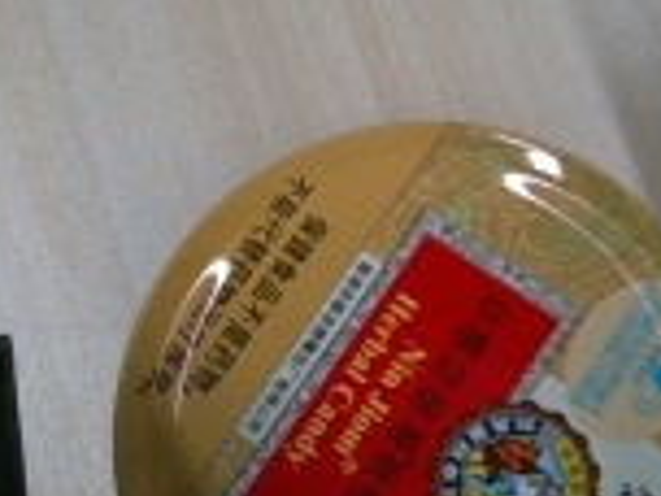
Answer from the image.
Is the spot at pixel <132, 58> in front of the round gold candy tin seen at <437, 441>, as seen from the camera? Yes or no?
no
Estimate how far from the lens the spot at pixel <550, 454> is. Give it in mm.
101
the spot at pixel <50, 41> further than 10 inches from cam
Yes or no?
no
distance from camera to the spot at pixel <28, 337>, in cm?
13
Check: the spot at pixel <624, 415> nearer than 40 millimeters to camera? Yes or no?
no
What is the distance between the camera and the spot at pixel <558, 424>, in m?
0.10
